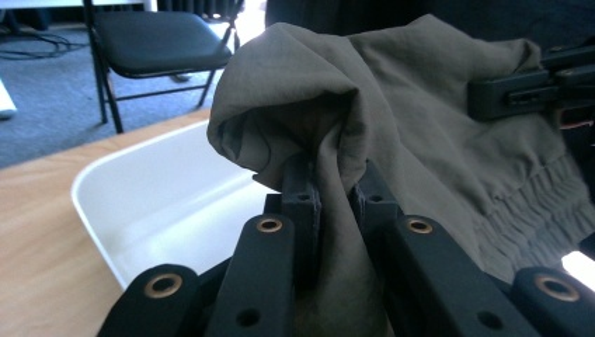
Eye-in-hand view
<question>Say how far the white tray located at (x=162, y=204) is from the spot at pixel (x=580, y=97). I need it in cm. Return JSON.</question>
<answer>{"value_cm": 33.9}</answer>
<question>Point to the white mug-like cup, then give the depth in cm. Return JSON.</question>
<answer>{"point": null, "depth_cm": null}</answer>
<question>Depth to the spot at pixel (x=90, y=202), please. I need it in cm. Return JSON.</question>
<answer>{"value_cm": 23.6}</answer>
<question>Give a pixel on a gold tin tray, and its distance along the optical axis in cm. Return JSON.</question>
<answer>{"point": null, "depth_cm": null}</answer>
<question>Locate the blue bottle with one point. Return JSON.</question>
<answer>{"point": null}</answer>
